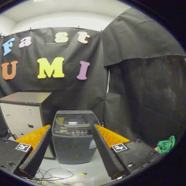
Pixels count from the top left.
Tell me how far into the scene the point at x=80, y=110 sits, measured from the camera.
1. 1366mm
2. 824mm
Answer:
2. 824mm
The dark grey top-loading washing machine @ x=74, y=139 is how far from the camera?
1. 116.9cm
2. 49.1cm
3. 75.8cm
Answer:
2. 49.1cm
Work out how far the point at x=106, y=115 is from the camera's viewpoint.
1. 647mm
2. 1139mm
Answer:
2. 1139mm
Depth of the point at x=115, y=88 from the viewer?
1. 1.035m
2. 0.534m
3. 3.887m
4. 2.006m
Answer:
1. 1.035m
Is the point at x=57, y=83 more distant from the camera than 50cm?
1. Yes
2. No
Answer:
1. Yes
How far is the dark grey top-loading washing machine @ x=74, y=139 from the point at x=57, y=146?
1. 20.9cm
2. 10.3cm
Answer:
1. 20.9cm
